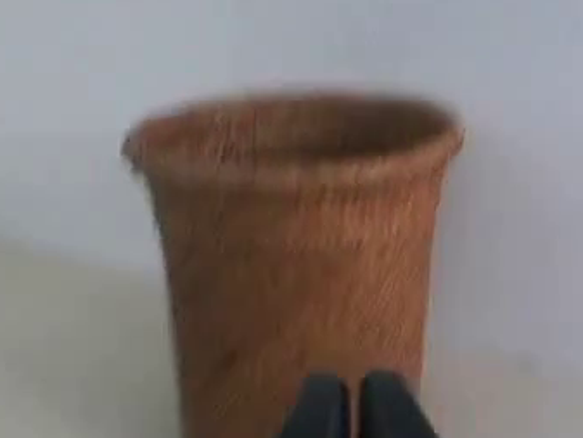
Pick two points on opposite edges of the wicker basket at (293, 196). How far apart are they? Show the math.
Actual size ≈ 19.5 cm
Opposite edges: (170, 297), (431, 244)
Size in the image = sqrt((431 - 170)^2 + (297 - 244)^2) = 266 px
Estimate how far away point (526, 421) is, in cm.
69.8
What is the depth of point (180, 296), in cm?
61.7
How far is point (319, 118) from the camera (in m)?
0.724
